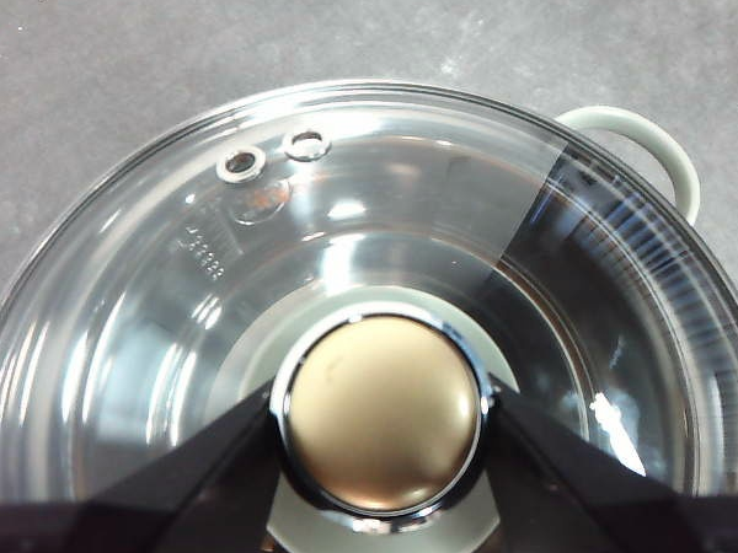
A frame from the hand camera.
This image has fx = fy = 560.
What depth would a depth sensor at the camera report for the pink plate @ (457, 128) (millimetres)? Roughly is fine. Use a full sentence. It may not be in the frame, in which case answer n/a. n/a
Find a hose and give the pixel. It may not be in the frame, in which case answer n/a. n/a
If I drew a straight line from the point at (269, 134) to the point at (276, 543), how long would it be (millimetres)? Roughly is fine. Use a full sentence. The distance from the point at (269, 134) to the point at (276, 543) is 121 millimeters.
600 millimeters — is the pot handle @ (643, 138) closer than that to the camera? Answer yes or no. It may not be in the frame, in which case answer n/a. Yes.
